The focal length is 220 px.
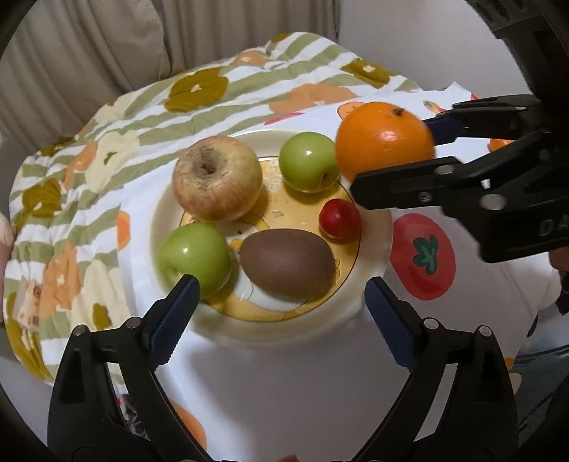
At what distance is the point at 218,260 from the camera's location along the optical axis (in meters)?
0.132

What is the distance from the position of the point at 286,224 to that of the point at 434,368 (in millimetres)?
153

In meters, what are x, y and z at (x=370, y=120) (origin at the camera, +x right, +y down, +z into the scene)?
(0.042, -0.047, 0.093)

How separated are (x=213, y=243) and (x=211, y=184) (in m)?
0.040

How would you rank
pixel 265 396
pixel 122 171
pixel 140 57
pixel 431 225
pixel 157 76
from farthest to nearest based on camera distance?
pixel 157 76 > pixel 140 57 > pixel 122 171 > pixel 431 225 > pixel 265 396

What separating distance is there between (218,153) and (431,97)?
433 mm

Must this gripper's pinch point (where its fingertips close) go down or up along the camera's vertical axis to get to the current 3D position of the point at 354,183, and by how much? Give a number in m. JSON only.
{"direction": "up", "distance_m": 0.050}

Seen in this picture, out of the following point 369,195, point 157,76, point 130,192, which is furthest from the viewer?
point 157,76

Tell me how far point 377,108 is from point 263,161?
5.55 inches

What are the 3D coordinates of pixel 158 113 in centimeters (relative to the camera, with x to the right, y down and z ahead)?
(-45.0, -37.6, 63.3)

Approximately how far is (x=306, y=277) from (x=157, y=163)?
566 mm

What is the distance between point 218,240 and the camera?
0.140 m

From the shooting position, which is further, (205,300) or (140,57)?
(140,57)

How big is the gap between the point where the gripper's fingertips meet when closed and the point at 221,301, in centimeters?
5.8

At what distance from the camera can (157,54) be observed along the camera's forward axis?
0.650 metres

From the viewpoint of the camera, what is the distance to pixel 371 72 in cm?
67.7

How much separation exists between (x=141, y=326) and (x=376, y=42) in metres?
1.352

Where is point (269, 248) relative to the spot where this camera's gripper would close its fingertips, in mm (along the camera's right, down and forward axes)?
(-8, -16, 0)

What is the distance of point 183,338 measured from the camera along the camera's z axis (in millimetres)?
140

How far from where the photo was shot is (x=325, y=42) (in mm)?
767

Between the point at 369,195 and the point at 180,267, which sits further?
the point at 180,267

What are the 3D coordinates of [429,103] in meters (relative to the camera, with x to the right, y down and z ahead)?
(0.276, -0.214, 0.301)

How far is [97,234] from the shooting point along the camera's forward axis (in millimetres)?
426

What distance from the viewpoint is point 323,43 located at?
2.515 ft

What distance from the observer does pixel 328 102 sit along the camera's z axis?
581 millimetres

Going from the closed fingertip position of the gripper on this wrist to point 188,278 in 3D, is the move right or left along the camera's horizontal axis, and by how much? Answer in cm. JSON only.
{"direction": "left", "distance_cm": 4.9}

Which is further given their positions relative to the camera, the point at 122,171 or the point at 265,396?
the point at 122,171
